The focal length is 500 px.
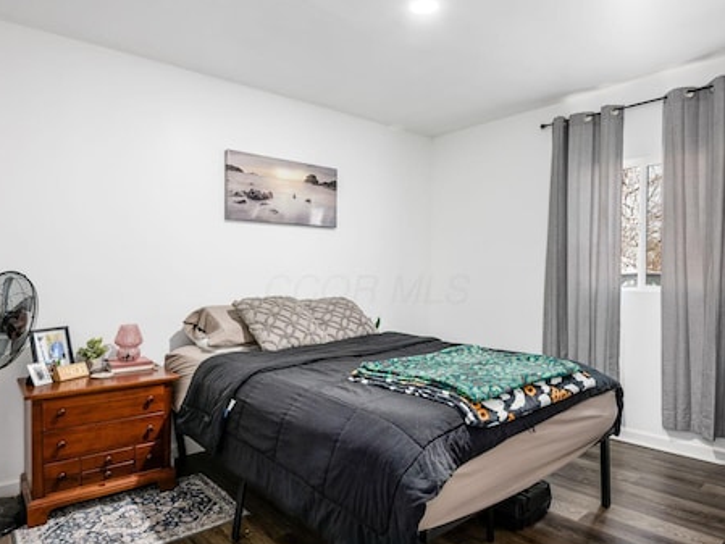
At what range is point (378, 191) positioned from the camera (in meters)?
4.57

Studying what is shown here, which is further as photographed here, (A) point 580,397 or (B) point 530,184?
(B) point 530,184

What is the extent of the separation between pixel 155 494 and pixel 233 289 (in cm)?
144

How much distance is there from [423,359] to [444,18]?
1814 millimetres

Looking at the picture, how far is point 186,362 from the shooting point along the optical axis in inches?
112

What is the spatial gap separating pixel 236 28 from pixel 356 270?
216 centimetres

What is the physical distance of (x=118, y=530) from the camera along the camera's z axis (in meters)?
2.27

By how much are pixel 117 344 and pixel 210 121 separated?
1619 millimetres

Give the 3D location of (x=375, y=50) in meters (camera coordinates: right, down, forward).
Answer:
(0.08, -1.35, 3.10)

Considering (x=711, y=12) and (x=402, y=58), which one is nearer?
(x=711, y=12)

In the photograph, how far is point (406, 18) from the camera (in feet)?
8.90

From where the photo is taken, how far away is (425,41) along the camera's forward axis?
9.76ft

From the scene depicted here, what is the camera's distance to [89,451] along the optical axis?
8.03ft

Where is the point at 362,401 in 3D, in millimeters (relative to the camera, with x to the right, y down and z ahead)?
(1, 496, 1891)

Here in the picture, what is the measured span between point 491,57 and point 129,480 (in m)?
3.22

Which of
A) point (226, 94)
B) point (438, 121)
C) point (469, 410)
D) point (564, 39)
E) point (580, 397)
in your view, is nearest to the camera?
point (469, 410)

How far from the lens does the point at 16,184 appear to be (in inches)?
108

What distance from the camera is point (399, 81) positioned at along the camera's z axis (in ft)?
11.8

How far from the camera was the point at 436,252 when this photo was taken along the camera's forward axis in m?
4.99

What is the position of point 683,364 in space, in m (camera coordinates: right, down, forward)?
(2.10, 0.60, 3.22)

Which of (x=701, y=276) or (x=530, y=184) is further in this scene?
(x=530, y=184)

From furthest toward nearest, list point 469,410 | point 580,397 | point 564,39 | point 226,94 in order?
point 226,94 > point 564,39 > point 580,397 > point 469,410

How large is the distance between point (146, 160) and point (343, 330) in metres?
1.69
